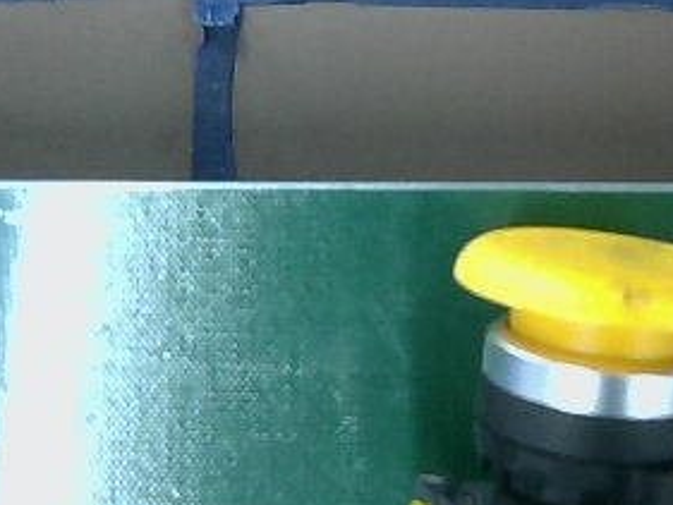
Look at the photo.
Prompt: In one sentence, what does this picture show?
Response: It shows a yellow mushroom-style push button at the right, in front of a glossy green surface, with a brownish area marked by blue strips beyond.

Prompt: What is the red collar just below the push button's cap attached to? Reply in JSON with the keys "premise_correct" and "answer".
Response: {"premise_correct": false, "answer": "The collar is silver, not red; it sits on top of the button's black body."}

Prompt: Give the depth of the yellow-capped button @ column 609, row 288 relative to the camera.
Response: 5.7in

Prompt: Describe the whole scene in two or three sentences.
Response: A shiny green surface fills the lower part of the view, with a bright glare on its left side. At the right is a mushroom-shaped push button with a yellow cap, a silver collar and a black body, partly cut off by the photo's edge. Behind the green surface is a brownish area crossed by blue strips.

